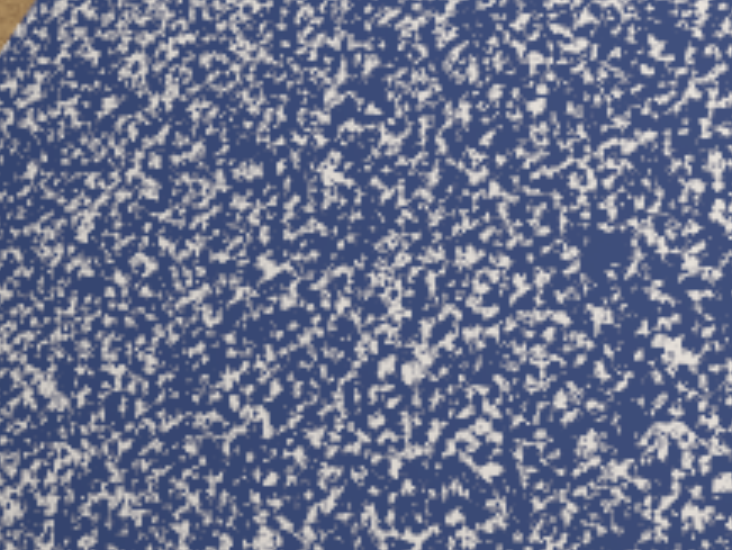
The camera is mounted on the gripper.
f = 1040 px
point [618, 409] depth (from camera): 12.3 in
depth of point [129, 55]: 17.2 in
point [703, 177] depth value: 12.5 in
point [214, 1] depth value: 16.8 in
point [129, 55] to point [618, 409] dist: 9.7 in
Distance (point [703, 177], point [214, 1]): 8.2 in
